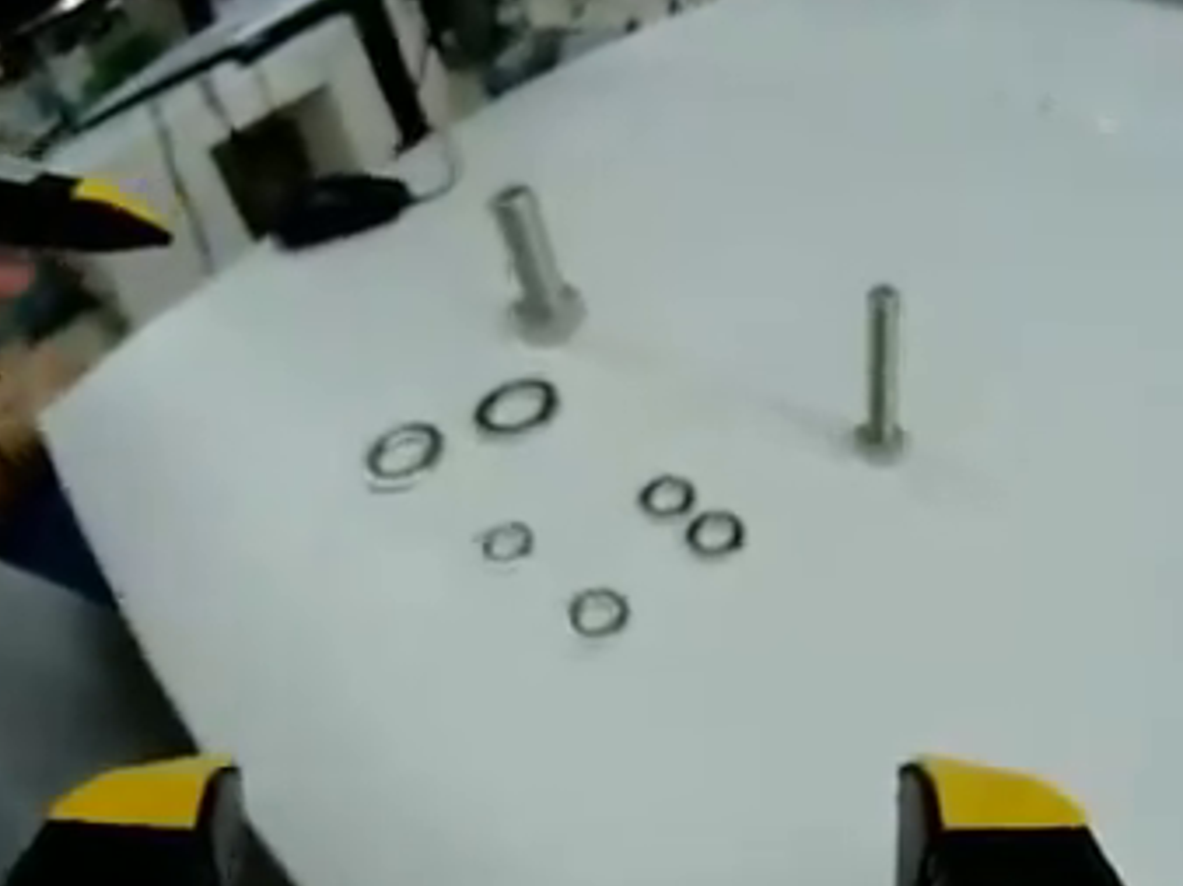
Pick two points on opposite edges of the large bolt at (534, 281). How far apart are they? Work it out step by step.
True span ≈ 7.0 cm
Edges: (497, 197), (562, 341)
Apparent span = sqrt((562 - 497)^2 + (341 - 197)^2) = 158 px
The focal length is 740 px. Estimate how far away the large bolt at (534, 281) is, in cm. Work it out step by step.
Depth = focal length * true span / apparent span = 740 * 7.0 / 158 = 32.8 cm
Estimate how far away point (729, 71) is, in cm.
57.3
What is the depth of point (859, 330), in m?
0.277
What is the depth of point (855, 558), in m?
0.203
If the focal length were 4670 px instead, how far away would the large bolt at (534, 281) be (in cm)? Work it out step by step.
Depth = focal length * true span / apparent span = 4670 * 7.0 / 158 = 206.9 cm
